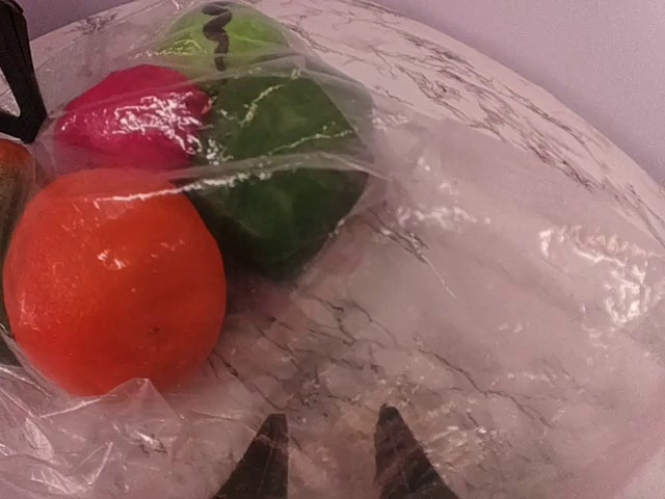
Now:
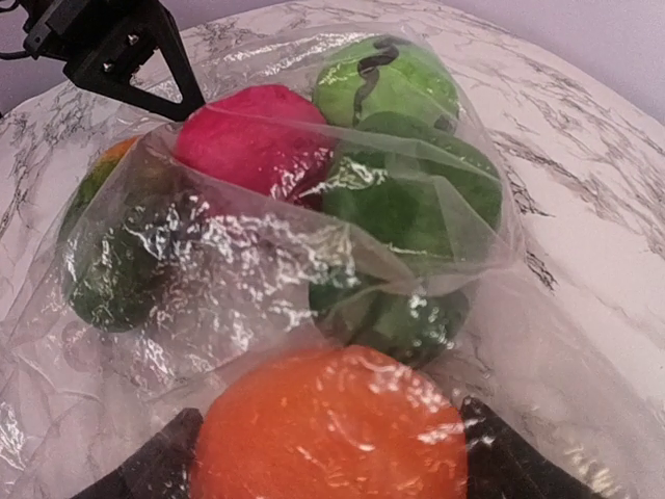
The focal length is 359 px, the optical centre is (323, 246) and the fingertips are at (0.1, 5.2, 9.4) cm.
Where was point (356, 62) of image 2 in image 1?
[201, 28]
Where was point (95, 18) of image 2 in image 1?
out of view
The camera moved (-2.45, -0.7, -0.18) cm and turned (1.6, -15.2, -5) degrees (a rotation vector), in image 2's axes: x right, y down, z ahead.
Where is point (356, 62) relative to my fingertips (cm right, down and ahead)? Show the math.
Match in image 1: (201, 28)
Lens distortion: too large to triangulate
Depth ≈ 15.4 cm
Right of the camera ≈ 1.6 cm
Down from the camera ≈ -8.7 cm
From the fingertips = (right, down, depth) - fingertips = (1.6, -8.7, 15.4) - (0.1, 5.2, 9.4) = (1.5, -13.9, 6.0) cm
Would the fingertips close on that exact spot? no
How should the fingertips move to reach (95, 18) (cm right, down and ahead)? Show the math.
Match in image 1: out of view, so can't triangulate
Depth ≈ 13.3 cm
Right of the camera ≈ -11.9 cm
Down from the camera ≈ -11.8 cm
From the fingertips = (right, down, depth) - fingertips = (-11.9, -11.8, 13.3) - (0.1, 5.2, 9.4) = (-12.0, -17.0, 3.9) cm
Would the fingertips close on that exact spot? no
